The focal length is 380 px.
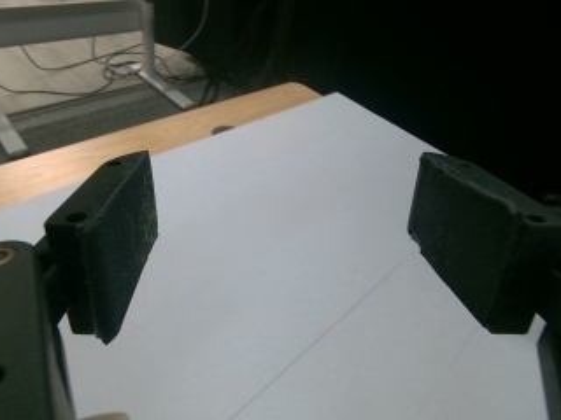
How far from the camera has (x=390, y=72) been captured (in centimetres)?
140.8

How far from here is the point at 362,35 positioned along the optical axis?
144.9cm

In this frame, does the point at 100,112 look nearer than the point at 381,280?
No

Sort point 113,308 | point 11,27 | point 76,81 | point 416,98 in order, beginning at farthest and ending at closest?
point 76,81 > point 11,27 > point 416,98 > point 113,308

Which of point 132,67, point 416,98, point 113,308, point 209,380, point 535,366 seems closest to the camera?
point 113,308

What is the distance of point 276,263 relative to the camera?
38.5 cm

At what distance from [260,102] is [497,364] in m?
0.53

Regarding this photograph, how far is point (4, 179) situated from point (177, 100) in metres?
1.62

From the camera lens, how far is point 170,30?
201.0 centimetres

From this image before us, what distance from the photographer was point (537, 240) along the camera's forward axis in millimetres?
78

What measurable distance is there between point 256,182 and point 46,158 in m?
0.27

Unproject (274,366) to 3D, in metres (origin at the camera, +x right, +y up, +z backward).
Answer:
(-0.005, -0.126, -0.305)

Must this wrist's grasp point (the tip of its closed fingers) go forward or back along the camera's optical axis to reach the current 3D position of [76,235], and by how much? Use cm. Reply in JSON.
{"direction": "back", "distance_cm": 3.5}

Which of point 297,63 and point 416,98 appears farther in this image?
point 297,63

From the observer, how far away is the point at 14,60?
77.82 inches

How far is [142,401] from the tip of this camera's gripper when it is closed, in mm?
233

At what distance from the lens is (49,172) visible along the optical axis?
45.0 centimetres

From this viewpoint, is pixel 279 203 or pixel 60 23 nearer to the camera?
pixel 279 203

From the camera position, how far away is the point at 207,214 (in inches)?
16.41

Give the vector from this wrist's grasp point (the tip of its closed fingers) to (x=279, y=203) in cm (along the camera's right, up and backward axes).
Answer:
(0.0, 0.3, -34.6)

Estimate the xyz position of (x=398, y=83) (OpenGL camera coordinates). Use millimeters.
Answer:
(424, 458, -1391)

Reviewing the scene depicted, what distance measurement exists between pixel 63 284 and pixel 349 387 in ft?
0.92

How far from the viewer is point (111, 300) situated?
0.08m

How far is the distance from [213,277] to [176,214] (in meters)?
0.09

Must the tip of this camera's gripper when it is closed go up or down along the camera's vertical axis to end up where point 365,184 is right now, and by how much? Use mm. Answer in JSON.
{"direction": "up", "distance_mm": 30}

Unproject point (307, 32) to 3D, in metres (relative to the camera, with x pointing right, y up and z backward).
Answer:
(0.112, 0.749, -1.604)

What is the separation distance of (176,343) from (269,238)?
0.15m
